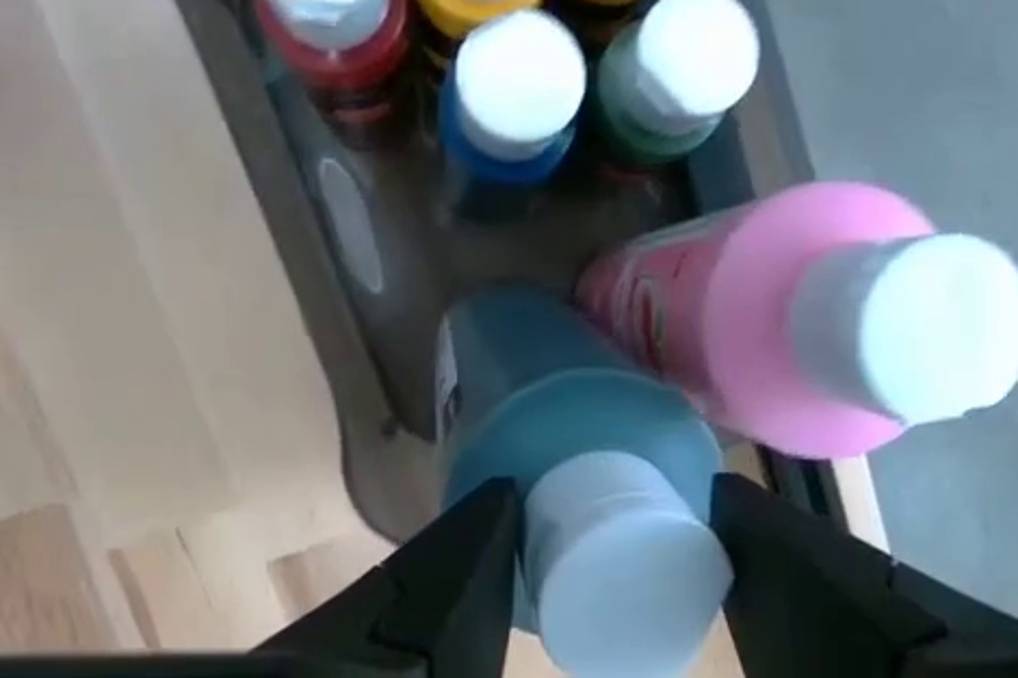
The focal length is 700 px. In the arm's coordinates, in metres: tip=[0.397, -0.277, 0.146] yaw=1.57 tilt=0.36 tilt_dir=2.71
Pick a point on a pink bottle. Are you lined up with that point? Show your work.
Pink bottle: pixel (834, 323)
Where the gripper would land: (626, 502)
Offset right in the picture: about 0.029 m
Offset up in the picture: about 0.028 m
Picture right, in the arm's axes = (cos(yaw), sin(yaw)) = (cos(1.57), sin(1.57)) = (0.001, 1.000)
Picture up, in the arm's axes = (-sin(yaw), cos(yaw)) = (-1.000, 0.001)
Move = offset right * picture right + offset up * picture up = 0.029 * (0.001, 1.000) + 0.028 * (-1.000, 0.001) = (-0.028, 0.029) m
New position = tip + move = (0.397, -0.277) + (-0.028, 0.029) = (0.369, -0.248) m
Distance to move = sqrt((-0.028)^2 + 0.029^2) = 0.040 m
Lined up (within 0.02 m)? 0.040 >= 0.02, so no
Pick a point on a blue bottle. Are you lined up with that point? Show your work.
Blue bottle: pixel (559, 421)
Where the gripper would land: (626, 502)
Offset right in the picture: about -0.010 m
Offset up in the picture: about 0.013 m
Picture right, in the arm's axes = (cos(yaw), sin(yaw)) = (cos(1.57), sin(1.57)) = (0.001, 1.000)
Picture up, in the arm's axes = (-sin(yaw), cos(yaw)) = (-1.000, 0.001)
Move = offset right * picture right + offset up * picture up = -0.010 * (0.001, 1.000) + 0.013 * (-1.000, 0.001) = (-0.013, -0.010) m
New position = tip + move = (0.397, -0.277) + (-0.013, -0.010) = (0.384, -0.287) m
Distance to move = sqrt((-0.013)^2 + (-0.010)^2) = 0.016 m
Lined up (within 0.02 m)? 0.016 < 0.02, so yes
